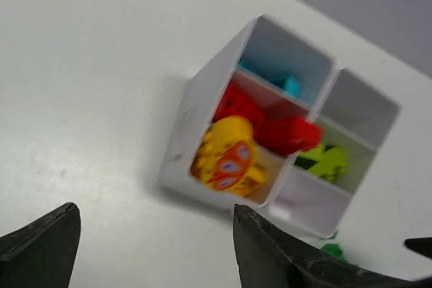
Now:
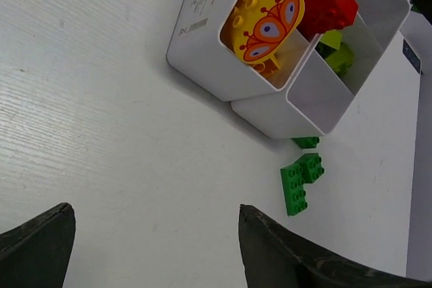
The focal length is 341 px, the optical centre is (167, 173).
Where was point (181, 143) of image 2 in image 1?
[177, 254]
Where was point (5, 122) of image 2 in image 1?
hidden
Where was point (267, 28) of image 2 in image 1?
[227, 166]
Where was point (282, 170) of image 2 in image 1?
hidden
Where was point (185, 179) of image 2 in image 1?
out of view
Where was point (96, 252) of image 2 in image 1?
out of view
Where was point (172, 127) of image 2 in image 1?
[168, 242]
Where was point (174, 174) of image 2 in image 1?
[171, 284]
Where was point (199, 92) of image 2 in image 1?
[194, 204]
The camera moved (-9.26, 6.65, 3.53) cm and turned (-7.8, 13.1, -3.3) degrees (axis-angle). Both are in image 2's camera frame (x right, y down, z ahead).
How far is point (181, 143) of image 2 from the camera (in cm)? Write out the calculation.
In image 1: (177, 254)
Lens distortion: small
With the camera's turn undone = (177, 254) rotated by (7.8, -13.1, 3.3) degrees = (95, 205)
Disparity in x = 95 − 181 = -86 px
Pixels from centre = 95 − 167 = -72 px
Depth = (focal length × move right − pixels from centre × move ahead) / disparity = (341 × (-9.26) − (-72) × 3.53) / (-86) = (-3157.66 − (-254.16)) / (-86) = -2903.5 / (-86) = 33.8 cm
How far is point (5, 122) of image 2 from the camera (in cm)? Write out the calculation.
In image 1: hidden, so can't triangulate
Estimated depth ≈ 24.1 cm
